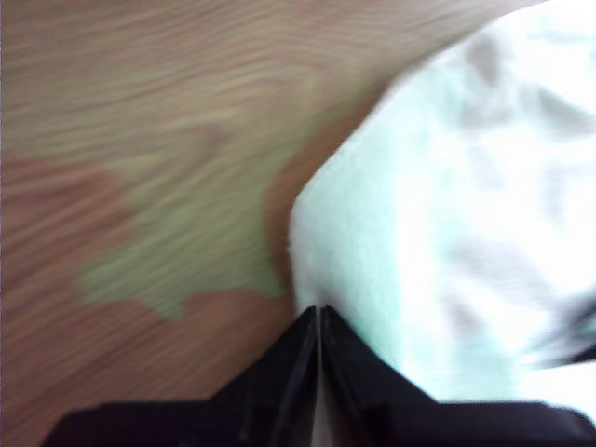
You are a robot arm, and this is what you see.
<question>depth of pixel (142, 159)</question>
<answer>0.139 m from the camera.</answer>
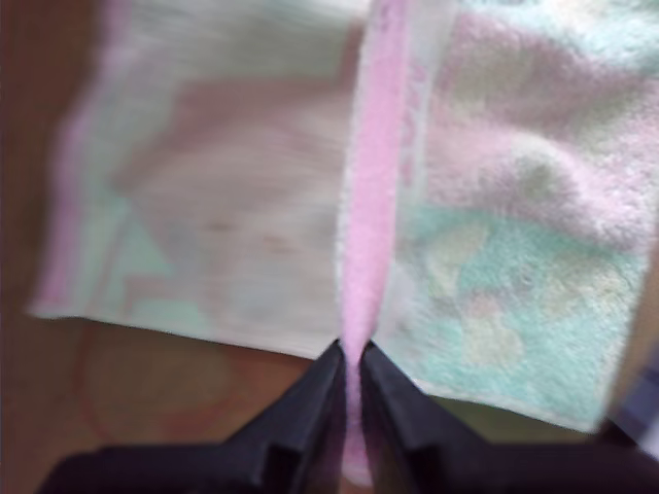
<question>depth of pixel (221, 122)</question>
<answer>0.235 m from the camera.</answer>
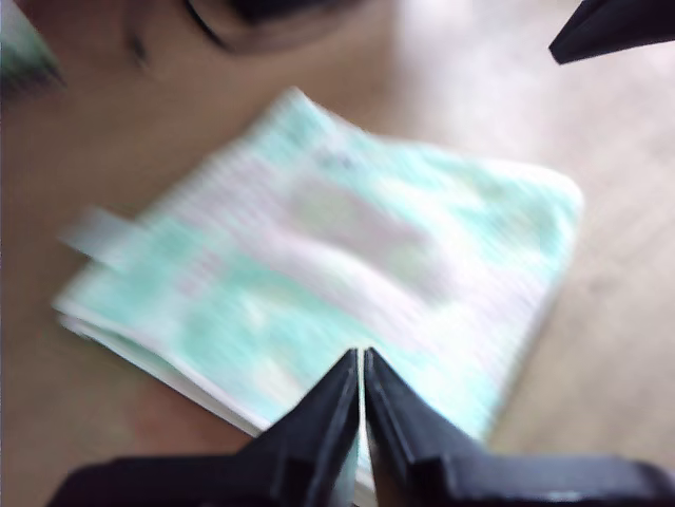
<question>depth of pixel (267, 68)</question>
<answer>0.395 m from the camera.</answer>
